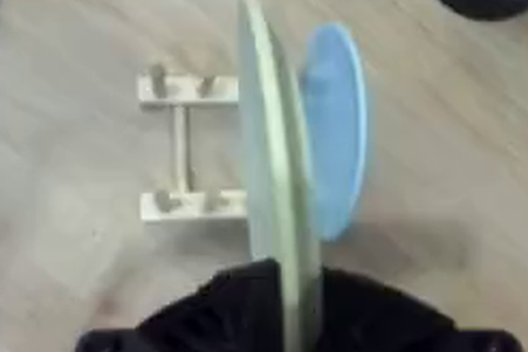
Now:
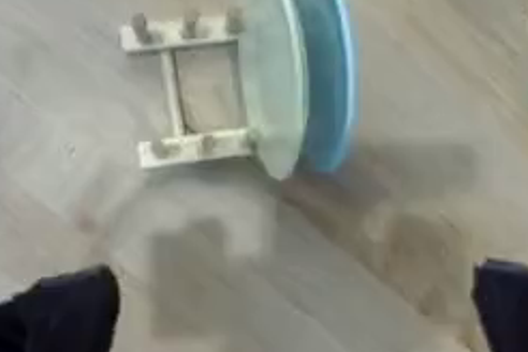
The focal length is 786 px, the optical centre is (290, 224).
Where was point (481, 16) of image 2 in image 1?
[495, 82]
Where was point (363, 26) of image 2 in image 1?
[379, 97]
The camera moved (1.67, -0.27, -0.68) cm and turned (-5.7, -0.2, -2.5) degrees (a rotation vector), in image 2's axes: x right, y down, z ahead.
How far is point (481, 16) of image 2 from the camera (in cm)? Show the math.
Match in image 1: (495, 82)
Lens distortion: small
Without the rotation = (495, 82) rotated by (5.7, 0.2, 2.5) degrees = (511, 9)
Disparity in x = 511 - 481 = 30 px
Pixels from centre = 511 - 290 = 221 px
Depth = (focal length × move right - pixels from centre × move ahead) / disparity = (786 × 1.67 - 221 × (-0.68)) / 30 = (1312.62 - (-150.28)) / 30 = 1462.9 / 30 = 48.8 cm
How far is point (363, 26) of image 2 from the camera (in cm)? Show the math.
Match in image 1: (379, 97)
Lens distortion: small
Without the rotation = (379, 97) rotated by (5.7, 0.2, 2.5) degrees = (391, 19)
Disparity in x = 391 - 363 = 28 px
Pixels from centre = 391 - 290 = 101 px
Depth = (focal length × move right - pixels from centre × move ahead) / disparity = (786 × 1.67 - 101 × (-0.68)) / 28 = (1312.62 - (-68.68)) / 28 = 1381.3 / 28 = 49.3 cm
